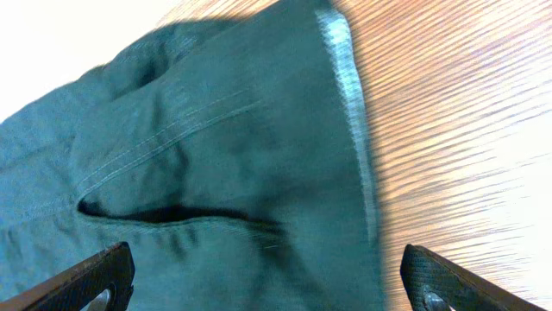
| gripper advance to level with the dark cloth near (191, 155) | 9.3 centimetres |
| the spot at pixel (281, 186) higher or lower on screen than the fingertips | higher |
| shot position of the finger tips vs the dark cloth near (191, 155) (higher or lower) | lower |
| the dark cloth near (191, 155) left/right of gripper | left |
